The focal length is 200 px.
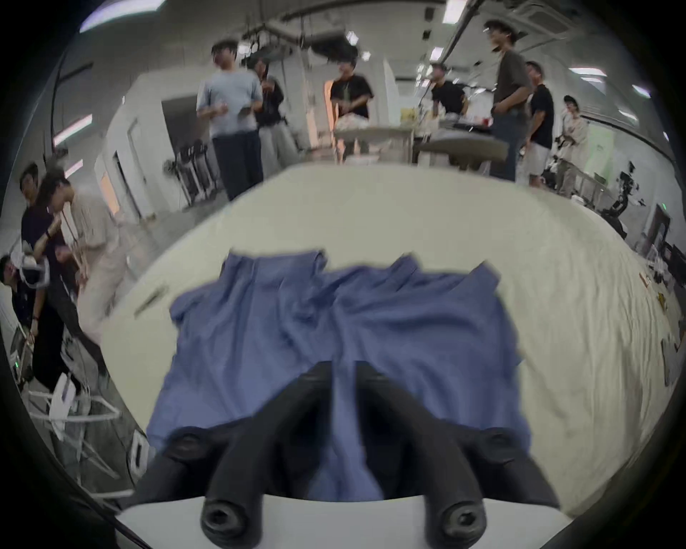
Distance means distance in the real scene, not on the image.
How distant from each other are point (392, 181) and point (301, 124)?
6.366 m

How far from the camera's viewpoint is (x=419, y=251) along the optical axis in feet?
1.087

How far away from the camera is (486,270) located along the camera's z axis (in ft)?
0.829

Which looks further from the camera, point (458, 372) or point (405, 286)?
point (405, 286)

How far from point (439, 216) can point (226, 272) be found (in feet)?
1.459

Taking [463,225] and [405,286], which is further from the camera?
[463,225]

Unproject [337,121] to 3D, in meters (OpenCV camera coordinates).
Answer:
(-0.068, -1.601, 1.717)

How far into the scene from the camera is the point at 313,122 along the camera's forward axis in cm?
528.5

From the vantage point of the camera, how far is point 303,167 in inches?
35.38

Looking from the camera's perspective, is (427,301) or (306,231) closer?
(427,301)

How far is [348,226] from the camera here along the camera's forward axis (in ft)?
1.350

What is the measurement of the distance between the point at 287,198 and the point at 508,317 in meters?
0.616

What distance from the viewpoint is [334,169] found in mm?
792

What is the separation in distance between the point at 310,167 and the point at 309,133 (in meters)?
5.916

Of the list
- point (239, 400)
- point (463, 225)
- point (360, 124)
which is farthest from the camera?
point (360, 124)

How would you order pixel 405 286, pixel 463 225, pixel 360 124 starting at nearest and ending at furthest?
pixel 405 286
pixel 463 225
pixel 360 124

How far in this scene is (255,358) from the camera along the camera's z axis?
0.201 meters

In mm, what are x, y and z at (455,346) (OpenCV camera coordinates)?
(125, 80, 195)

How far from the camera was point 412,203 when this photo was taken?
18.74 inches

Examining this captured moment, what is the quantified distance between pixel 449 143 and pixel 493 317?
1.109 meters

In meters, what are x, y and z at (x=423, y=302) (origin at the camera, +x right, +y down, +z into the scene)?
(0.099, 0.035, 0.237)

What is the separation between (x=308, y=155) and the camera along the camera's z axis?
4.824 metres

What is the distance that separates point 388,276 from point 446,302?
0.088 m
